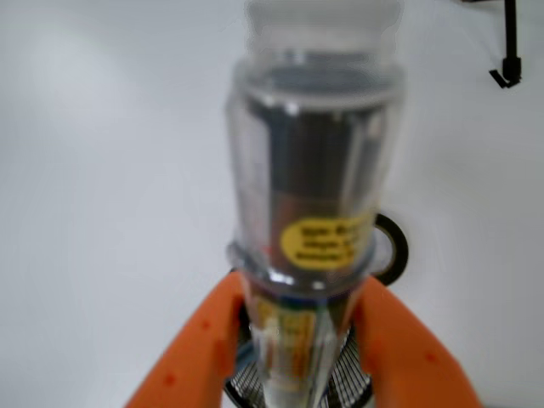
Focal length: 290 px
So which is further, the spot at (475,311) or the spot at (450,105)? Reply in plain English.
The spot at (450,105) is further away.
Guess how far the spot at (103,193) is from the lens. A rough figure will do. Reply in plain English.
Its depth is about 29 cm.
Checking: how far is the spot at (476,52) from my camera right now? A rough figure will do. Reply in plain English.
29 cm, roughly.
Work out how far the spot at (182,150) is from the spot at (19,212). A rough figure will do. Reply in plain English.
Around 18 cm.
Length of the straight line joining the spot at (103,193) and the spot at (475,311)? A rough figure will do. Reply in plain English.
Looks like 35 cm.
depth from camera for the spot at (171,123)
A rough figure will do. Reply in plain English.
Approximately 30 cm.
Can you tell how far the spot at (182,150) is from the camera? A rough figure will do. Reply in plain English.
29 cm, roughly.
